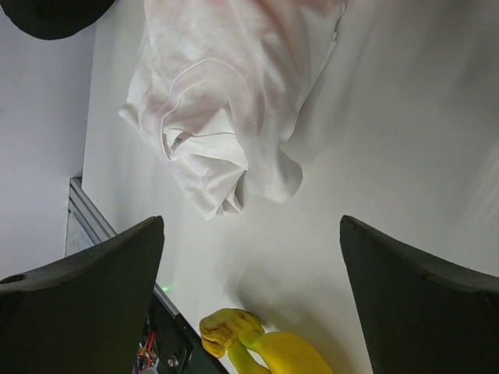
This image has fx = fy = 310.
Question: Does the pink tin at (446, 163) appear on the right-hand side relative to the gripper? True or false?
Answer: Not in frame

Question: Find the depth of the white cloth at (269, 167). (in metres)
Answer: Approximately 0.200 m

